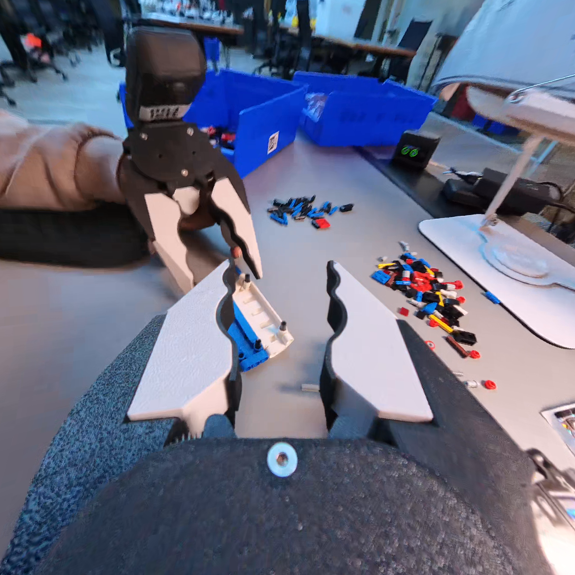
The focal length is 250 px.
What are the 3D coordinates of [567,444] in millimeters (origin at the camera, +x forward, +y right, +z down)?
(190, 208, 117)

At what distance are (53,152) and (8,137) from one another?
0.046 m

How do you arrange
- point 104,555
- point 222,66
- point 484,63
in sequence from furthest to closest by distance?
point 222,66 → point 484,63 → point 104,555

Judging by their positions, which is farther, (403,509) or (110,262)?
(110,262)

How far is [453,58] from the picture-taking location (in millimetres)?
322

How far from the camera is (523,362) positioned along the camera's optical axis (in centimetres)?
23.6

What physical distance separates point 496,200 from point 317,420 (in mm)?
371

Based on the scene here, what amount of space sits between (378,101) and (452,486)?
2.192 ft

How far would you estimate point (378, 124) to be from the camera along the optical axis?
22.57 inches

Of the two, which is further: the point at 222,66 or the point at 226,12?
the point at 222,66

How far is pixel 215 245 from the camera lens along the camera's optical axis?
0.992 feet

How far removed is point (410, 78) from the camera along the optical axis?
4553 millimetres

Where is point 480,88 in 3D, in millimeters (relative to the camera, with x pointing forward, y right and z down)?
(285, 219, -227)

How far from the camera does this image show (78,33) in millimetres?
4092

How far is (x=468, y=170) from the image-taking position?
243.1 cm

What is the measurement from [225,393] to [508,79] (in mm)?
390

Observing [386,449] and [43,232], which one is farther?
[43,232]

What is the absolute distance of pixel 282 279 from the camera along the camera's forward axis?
276 mm

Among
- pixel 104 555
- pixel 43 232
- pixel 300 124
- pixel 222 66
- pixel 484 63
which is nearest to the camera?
pixel 104 555

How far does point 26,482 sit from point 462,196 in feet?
1.987

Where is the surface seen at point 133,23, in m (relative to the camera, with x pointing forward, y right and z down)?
(2.208, -1.403, -2.386)

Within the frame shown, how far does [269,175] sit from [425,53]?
19.250 ft

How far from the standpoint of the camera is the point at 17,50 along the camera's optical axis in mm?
2906
